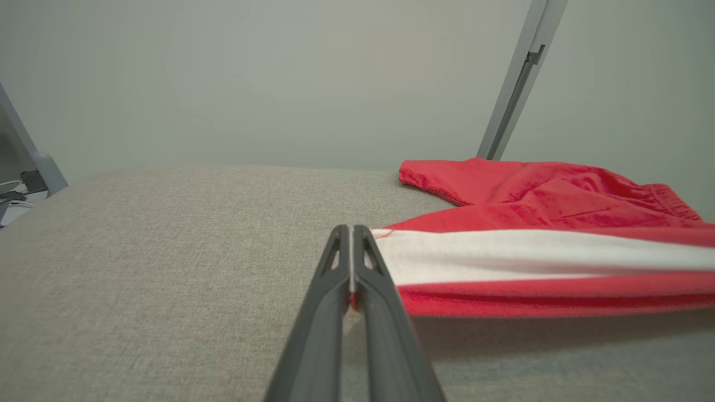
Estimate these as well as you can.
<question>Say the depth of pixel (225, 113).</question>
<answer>Around 48.1 centimeters</answer>
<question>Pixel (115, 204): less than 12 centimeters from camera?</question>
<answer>No</answer>
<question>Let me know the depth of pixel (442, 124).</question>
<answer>Around 51.5 centimeters</answer>
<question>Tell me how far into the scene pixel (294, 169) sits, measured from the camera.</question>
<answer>Around 31.6 centimeters</answer>
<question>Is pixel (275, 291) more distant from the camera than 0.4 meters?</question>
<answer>No</answer>
